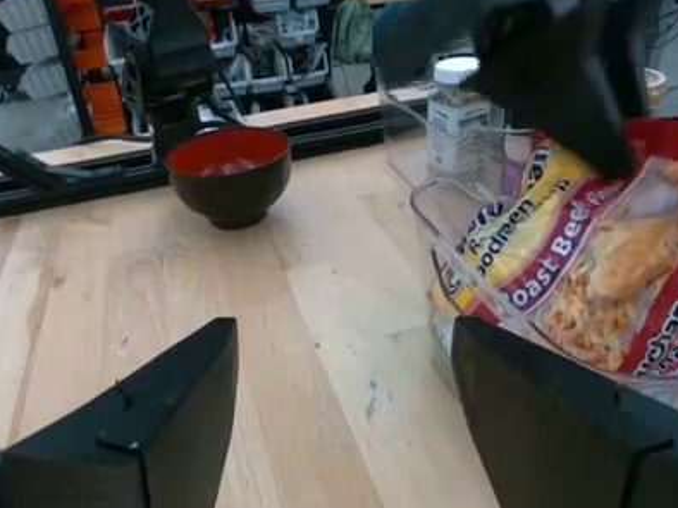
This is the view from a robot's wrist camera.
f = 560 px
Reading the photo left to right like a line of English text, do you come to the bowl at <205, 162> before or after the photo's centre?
before
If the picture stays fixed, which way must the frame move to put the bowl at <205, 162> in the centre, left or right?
left
